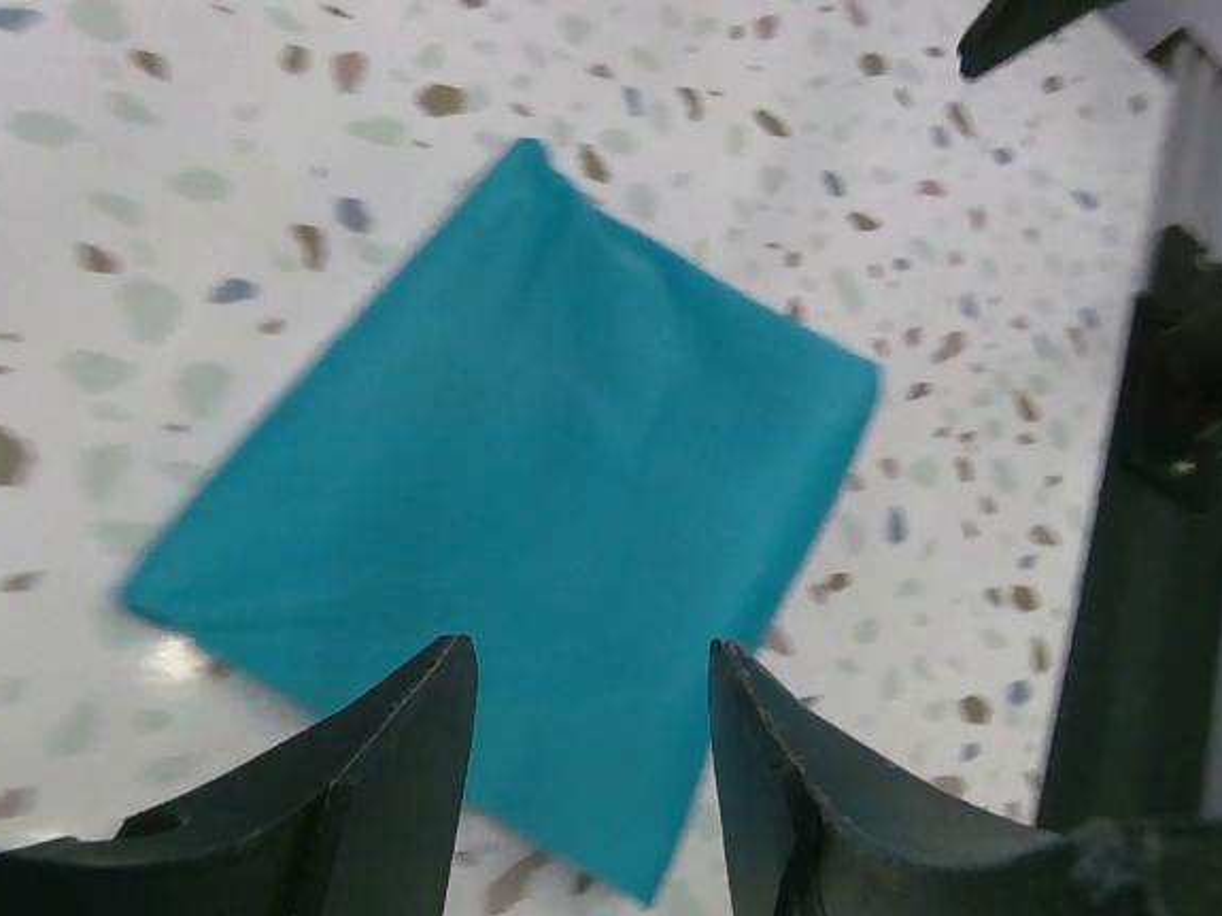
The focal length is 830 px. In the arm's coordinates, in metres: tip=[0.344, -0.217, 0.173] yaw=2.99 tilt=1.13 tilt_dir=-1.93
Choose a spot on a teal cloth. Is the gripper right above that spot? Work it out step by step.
Teal cloth: pixel (566, 455)
Spot straight below the gripper: (421, 687)
Gap right in the image: about 0.047 m
Gap up in the image: about 0.088 m
Image right, in the arm's axes = (cos(yaw), sin(yaw)) = (cos(2.99), sin(2.99)) = (-0.989, 0.151)
Image up, in the arm's axes = (-sin(yaw), cos(yaw)) = (-0.151, -0.989)
Move = gap right * image right + gap up * image up = 0.047 * (-0.989, 0.151) + 0.088 * (-0.151, -0.989) = (-0.060, -0.080) m
Target = tip + move = (0.344, -0.217) + (-0.060, -0.080) = (0.284, -0.297) m
Distance to move = sqrt((-0.060)^2 + (-0.080)^2) = 0.100 m
Lined up (within 0.02 m)? 0.100 >= 0.02, so no
